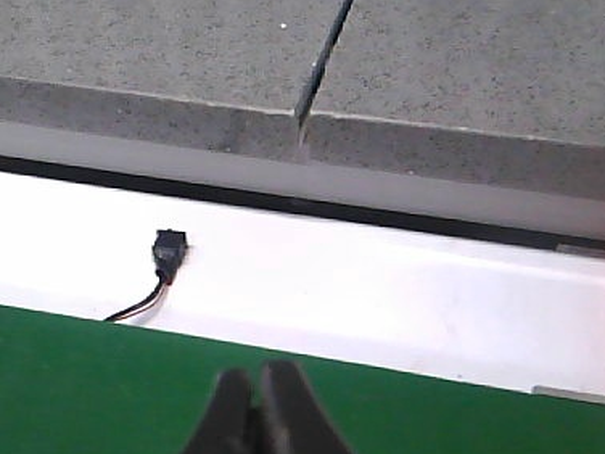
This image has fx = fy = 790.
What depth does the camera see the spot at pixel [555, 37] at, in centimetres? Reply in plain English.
The distance from the camera to the spot at pixel [555, 37] is 56.5 cm.

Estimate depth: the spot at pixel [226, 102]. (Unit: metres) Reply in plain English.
The spot at pixel [226, 102] lies at roughly 0.508 m from the camera.

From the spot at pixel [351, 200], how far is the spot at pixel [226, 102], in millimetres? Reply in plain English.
The vector from the spot at pixel [351, 200] to the spot at pixel [226, 102] has a length of 117 mm.

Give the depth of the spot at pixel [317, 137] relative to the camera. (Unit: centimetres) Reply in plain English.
Measured from the camera, the spot at pixel [317, 137] is 50.9 cm away.

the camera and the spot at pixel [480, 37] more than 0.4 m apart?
Yes.

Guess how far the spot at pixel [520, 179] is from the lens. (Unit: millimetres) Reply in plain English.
The distance between the lens and the spot at pixel [520, 179] is 498 mm.

